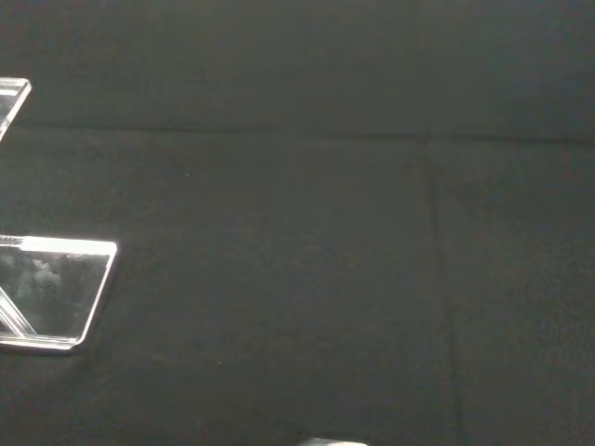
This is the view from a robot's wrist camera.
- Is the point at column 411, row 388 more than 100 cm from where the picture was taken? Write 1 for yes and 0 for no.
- 0
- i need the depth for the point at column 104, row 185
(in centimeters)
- 53.9 cm
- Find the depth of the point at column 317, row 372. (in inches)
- 16.6 in
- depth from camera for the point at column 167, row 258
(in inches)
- 19.1 in
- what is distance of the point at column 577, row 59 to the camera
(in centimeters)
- 66.6 cm
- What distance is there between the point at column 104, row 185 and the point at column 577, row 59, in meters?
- 0.545 m
